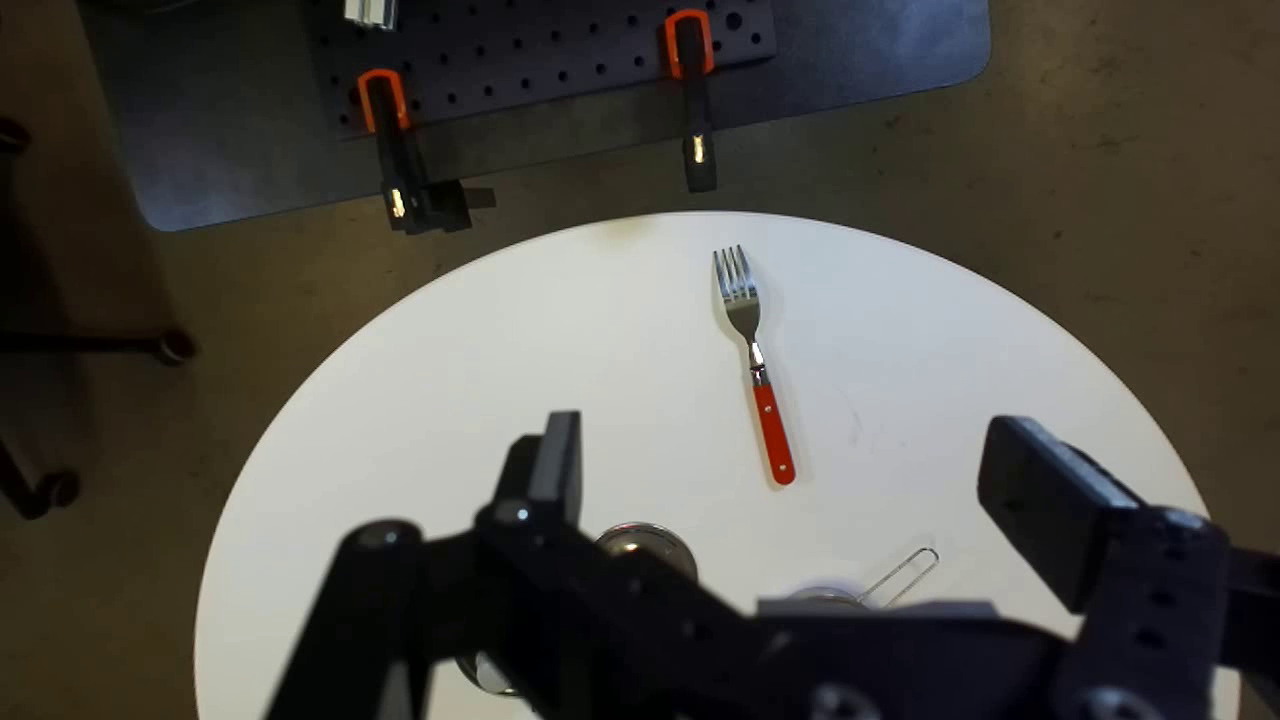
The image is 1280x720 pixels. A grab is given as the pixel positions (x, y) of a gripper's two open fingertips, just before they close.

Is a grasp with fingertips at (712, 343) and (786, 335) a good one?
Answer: Yes

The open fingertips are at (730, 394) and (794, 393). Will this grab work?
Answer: Yes

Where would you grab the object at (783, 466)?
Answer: [[736, 373], [777, 364]]

